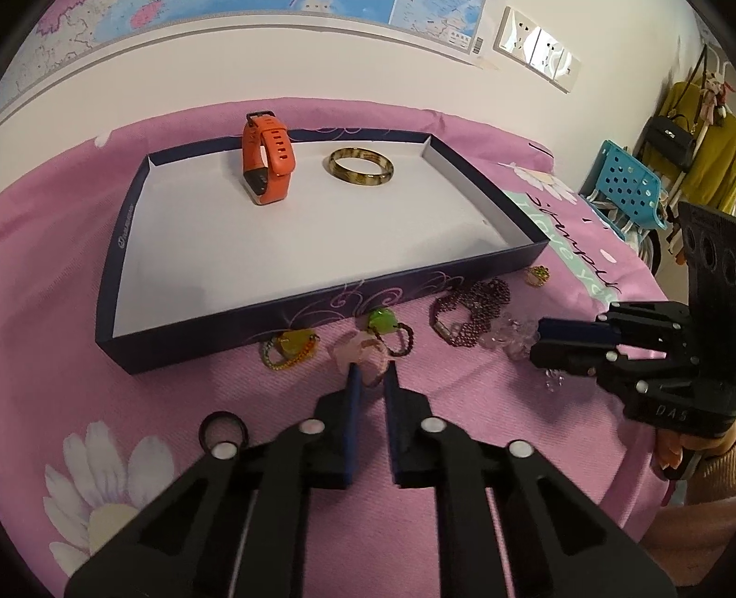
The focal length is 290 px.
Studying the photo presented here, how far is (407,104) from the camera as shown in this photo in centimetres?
32.7

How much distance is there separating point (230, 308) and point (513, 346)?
166mm

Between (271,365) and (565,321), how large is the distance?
16.7cm

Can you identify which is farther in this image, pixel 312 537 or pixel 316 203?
pixel 316 203

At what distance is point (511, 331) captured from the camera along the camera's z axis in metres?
0.169

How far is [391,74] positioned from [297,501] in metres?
0.409

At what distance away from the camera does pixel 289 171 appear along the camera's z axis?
162 mm

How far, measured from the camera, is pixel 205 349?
11.5cm

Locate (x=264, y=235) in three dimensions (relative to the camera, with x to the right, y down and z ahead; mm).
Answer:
(-66, -40, 172)

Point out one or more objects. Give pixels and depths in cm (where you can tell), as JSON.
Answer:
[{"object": "yellow-stone ring", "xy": [289, 347]}, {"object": "dark-walled tray", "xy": [321, 304], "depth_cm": 12.8}, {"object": "black ring", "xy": [223, 430]}, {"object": "green-stone ring", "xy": [386, 327]}, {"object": "pink cloth", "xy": [460, 416], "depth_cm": 12.8}]

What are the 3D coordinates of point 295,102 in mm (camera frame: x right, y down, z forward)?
(-83, -223, 261)

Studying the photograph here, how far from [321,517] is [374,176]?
23.8cm

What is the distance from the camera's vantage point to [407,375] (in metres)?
0.137

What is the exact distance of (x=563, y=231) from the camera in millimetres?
289

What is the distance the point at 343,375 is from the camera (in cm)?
13.1

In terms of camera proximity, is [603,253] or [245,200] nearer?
[245,200]

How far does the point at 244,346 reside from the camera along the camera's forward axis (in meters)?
0.128

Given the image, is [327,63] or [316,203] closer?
[316,203]
